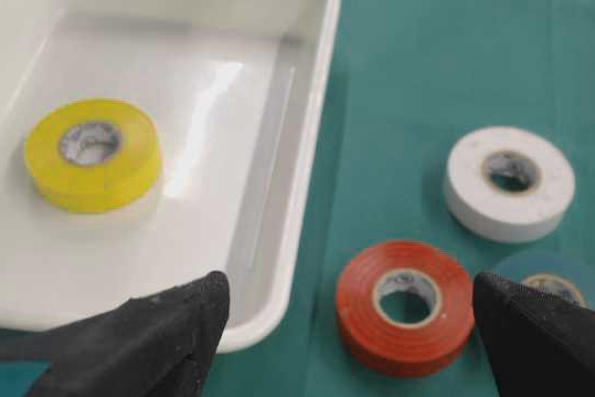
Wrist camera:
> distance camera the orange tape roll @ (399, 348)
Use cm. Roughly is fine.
Around 35 centimetres
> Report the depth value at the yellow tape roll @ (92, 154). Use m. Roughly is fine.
Around 0.42 metres
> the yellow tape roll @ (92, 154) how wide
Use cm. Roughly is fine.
Around 7 centimetres
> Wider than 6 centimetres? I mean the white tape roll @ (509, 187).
Yep
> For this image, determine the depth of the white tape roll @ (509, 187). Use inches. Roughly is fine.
Around 17 inches
